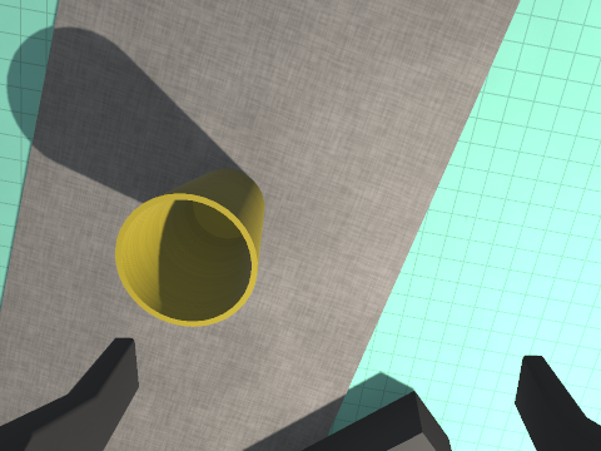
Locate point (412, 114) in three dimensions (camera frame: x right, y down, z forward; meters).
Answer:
(0.069, -0.068, 0.341)

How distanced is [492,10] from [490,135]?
0.07 metres

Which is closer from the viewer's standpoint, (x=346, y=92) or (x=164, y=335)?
(x=346, y=92)

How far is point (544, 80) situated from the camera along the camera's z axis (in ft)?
1.08

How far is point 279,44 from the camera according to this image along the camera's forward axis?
1.097ft

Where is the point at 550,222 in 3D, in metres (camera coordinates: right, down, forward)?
(0.162, -0.002, 0.357)

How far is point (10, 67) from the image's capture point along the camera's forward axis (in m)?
0.35

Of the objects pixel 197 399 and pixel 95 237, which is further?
pixel 197 399

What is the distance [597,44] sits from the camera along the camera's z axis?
1.053 feet

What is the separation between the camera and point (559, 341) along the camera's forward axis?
1.258 feet

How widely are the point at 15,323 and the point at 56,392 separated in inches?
2.40

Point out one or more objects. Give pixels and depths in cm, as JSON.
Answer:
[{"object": "cup", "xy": [194, 249], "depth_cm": 34.8}]

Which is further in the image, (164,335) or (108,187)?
(164,335)

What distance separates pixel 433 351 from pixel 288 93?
8.04 inches

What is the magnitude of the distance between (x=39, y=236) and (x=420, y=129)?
26.2 centimetres

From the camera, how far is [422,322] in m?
0.39

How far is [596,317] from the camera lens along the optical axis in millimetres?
376

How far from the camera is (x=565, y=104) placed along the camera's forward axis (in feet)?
1.09
